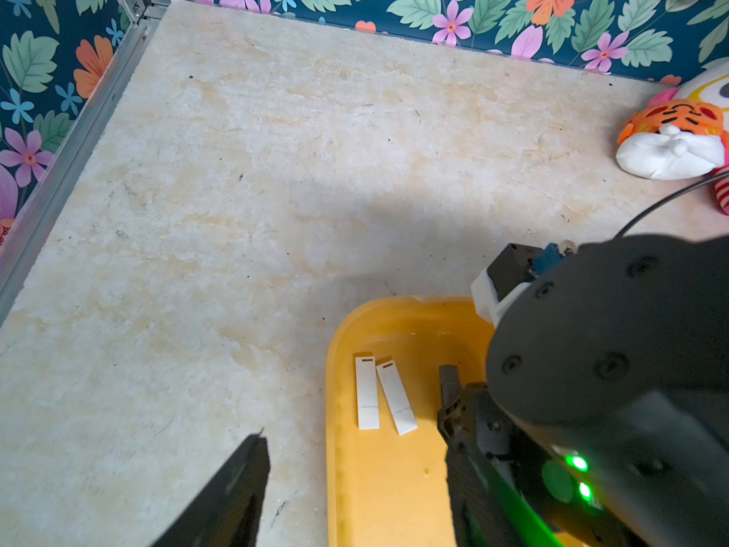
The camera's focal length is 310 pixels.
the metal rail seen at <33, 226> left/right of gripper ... left
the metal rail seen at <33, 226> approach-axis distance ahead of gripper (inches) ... 9.7
